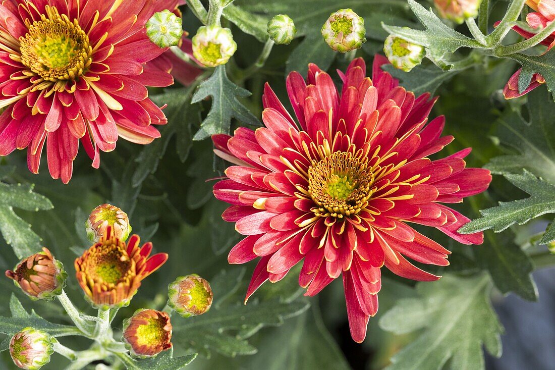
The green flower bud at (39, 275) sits 169mm from the camera.
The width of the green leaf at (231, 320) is 22mm.
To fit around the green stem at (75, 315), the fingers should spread 2mm.
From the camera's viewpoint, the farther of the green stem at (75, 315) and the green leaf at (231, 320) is the green leaf.
